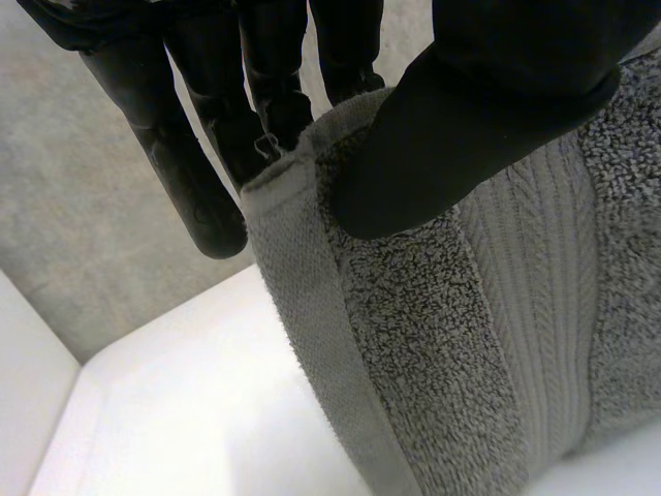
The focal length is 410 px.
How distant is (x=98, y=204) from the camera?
62.9 centimetres

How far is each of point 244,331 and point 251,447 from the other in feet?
0.627

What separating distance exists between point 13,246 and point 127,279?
162 mm

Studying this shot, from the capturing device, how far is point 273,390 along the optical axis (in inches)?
18.87

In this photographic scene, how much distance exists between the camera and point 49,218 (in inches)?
23.95

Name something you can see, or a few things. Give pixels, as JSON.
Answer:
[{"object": "towel", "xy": [496, 311]}]

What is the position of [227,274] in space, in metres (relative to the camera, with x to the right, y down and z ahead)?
(-0.186, 0.041, 0.727)

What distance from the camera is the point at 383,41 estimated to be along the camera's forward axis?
735 millimetres

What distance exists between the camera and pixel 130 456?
0.453 meters

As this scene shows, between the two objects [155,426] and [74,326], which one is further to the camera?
[74,326]

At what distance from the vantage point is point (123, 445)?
1.540 feet

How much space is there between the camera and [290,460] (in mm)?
399

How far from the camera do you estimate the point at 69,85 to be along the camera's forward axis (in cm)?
58.3

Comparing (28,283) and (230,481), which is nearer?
(230,481)

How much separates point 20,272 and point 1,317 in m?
0.095

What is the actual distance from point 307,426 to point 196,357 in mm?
220

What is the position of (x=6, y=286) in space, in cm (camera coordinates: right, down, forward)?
(-47.7, 5.2, 59.0)
